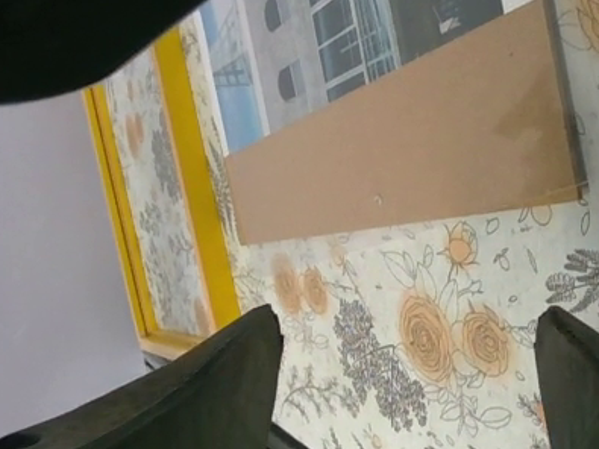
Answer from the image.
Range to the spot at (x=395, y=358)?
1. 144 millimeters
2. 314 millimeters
2
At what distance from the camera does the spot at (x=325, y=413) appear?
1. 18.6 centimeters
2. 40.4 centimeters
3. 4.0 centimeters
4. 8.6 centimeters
2
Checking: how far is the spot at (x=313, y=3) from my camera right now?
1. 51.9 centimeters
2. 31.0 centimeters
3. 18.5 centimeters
2
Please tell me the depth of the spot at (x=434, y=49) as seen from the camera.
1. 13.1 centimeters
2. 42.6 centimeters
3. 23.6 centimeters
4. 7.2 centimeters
3
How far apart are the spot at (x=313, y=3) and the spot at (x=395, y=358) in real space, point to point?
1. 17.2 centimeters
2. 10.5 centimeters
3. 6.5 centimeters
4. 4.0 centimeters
1
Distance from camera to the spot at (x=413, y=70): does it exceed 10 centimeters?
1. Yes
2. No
1
